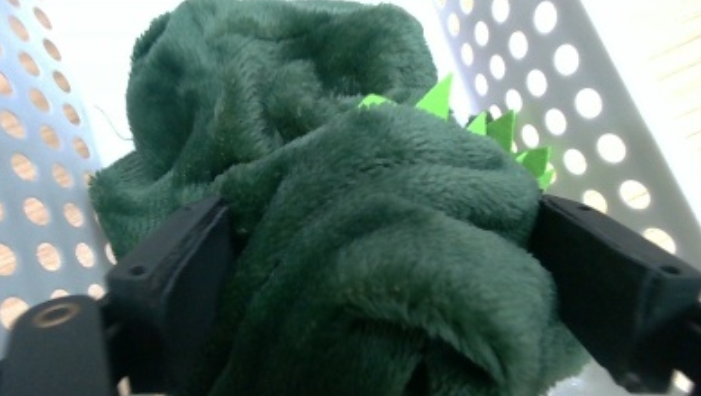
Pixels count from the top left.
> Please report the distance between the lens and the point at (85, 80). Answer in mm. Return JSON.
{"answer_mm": 158}
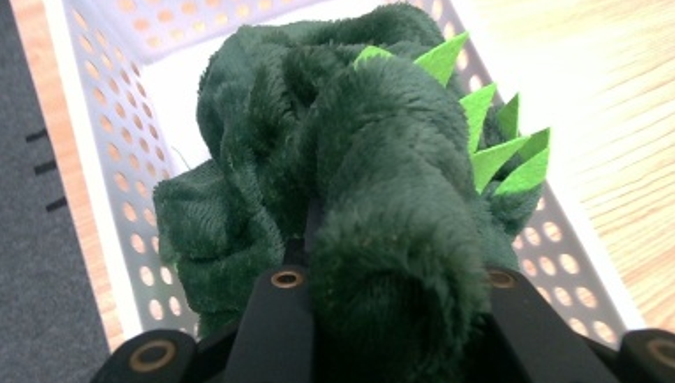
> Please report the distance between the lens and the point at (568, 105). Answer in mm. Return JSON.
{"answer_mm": 234}
